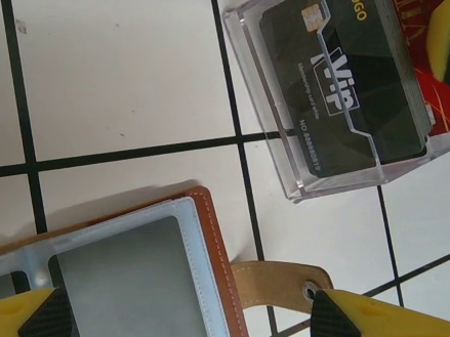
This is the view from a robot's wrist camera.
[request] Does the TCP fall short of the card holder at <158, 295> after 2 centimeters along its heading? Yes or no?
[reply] yes
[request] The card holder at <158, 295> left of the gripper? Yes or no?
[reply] yes
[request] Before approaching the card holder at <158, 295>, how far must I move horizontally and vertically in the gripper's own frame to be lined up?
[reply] left by 1.2 centimeters, down by 4.7 centimeters
